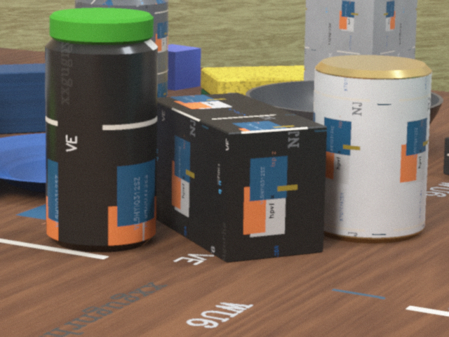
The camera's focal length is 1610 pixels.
The box at (240, 176) and the jar at (101, 129) sit about 9 cm from each other.
The range from the camera to the can at (374, 146) is 100 cm.
Relative to the camera, the surface at (231, 41) is deeper than the jar at (101, 129) by 291 cm.
The distance separating the can at (374, 146) and the surface at (313, 8) is roughly 42 cm.
Out of the surface at (248, 237) and the surface at (313, 8), closest to the camera is the surface at (248, 237).
The surface at (81, 87) is at a depth of 96 cm.
